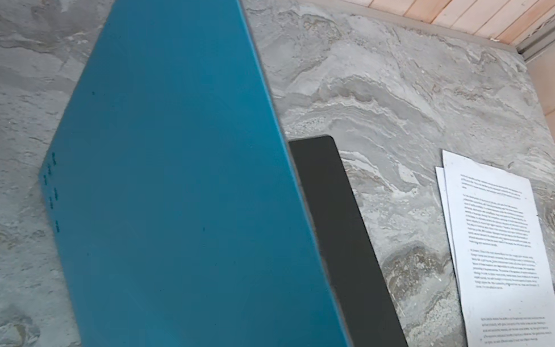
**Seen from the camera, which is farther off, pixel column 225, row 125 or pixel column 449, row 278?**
pixel column 449, row 278

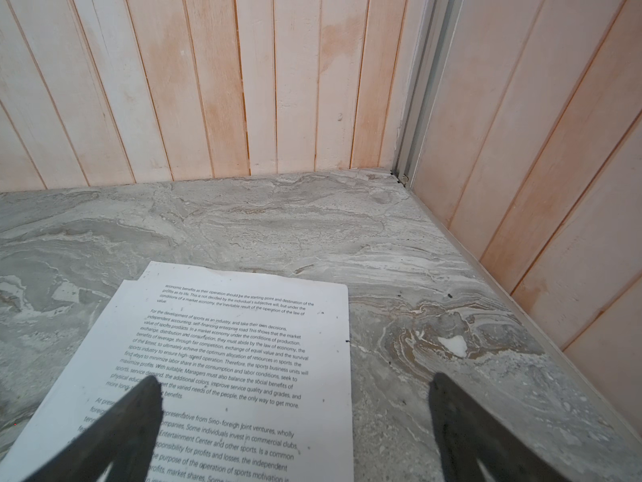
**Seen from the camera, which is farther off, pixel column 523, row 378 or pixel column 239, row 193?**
pixel column 239, row 193

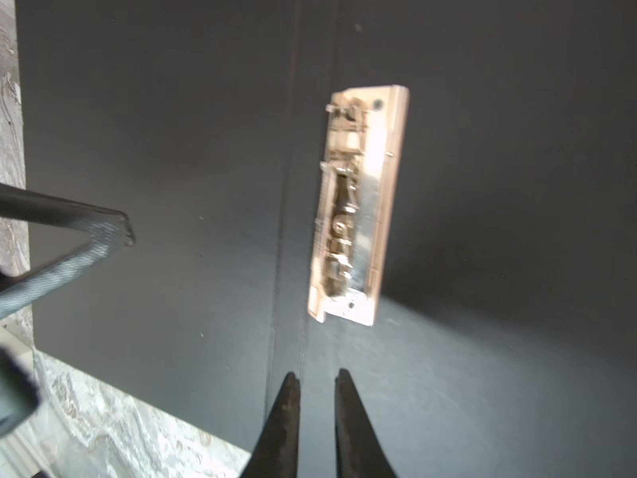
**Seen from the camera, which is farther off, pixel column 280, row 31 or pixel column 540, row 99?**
pixel column 280, row 31

